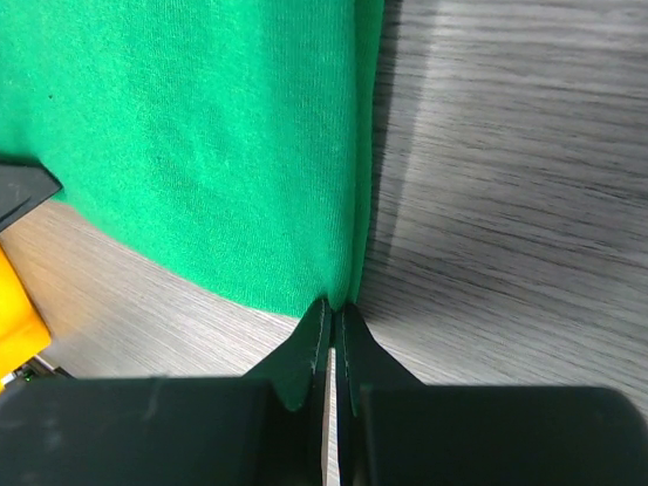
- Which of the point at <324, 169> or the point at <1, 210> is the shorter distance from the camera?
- The point at <324, 169>
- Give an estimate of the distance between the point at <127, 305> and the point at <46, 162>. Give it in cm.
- 9.5 cm
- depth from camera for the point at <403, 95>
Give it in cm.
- 10.3 cm
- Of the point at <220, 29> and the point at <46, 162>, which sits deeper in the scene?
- The point at <46, 162>
